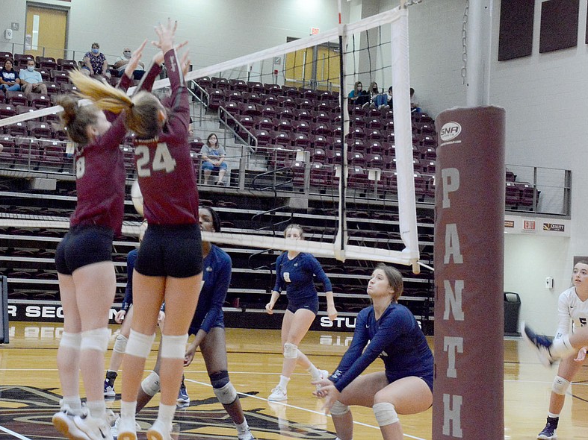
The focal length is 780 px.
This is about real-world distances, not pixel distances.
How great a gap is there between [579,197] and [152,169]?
14.9 metres

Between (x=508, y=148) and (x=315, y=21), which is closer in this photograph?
(x=508, y=148)

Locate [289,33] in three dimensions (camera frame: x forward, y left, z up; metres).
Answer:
(22.55, 0.13, 5.38)

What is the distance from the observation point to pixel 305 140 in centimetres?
1677

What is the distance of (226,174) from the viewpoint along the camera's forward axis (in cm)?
1509

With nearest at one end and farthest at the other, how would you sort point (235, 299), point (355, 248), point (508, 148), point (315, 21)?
point (355, 248) < point (235, 299) < point (508, 148) < point (315, 21)

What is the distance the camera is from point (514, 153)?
18.9m

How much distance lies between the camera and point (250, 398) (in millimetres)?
7419

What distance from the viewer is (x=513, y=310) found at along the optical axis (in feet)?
57.7

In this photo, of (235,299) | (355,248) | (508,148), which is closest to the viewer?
(355,248)

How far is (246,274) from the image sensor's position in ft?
49.3

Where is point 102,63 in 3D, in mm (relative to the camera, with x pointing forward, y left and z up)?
(18120, 4436, 3631)

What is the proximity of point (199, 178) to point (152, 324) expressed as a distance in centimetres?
1093

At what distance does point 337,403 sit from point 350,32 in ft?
7.33

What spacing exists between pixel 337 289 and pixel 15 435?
35.6ft

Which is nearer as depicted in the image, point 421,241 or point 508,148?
point 421,241

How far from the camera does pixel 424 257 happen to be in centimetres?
1570

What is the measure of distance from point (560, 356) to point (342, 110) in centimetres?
280

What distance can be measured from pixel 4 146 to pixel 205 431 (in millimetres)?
10284

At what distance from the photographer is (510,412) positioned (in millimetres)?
7667

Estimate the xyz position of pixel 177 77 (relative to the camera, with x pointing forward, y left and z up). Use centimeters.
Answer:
(362, 54, 66)

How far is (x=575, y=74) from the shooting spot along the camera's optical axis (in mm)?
17141
